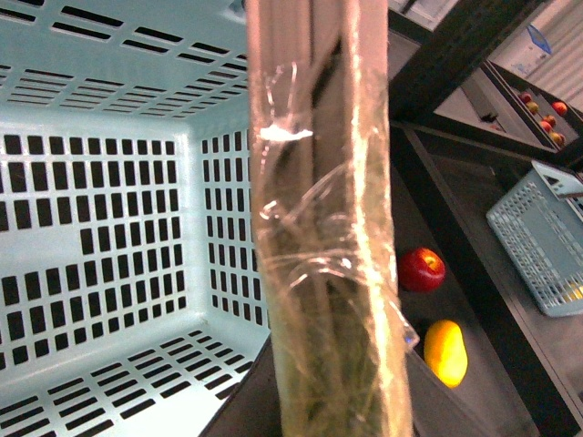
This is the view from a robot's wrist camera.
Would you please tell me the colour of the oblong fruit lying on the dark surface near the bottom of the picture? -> The oblong fruit is yellow.
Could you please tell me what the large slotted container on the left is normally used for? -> Holding or carrying items
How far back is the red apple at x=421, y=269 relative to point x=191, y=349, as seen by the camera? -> Something like 334 millimetres.
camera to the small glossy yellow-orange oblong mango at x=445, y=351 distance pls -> Depth: 592 millimetres.
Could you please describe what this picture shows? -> A tall, blurry, shiny object stands very close to the camera in front of a pale slotted basket, with a round red fruit and a yellow fruit on a dark surface beside it, and another basket and more fruit farther away on the right.
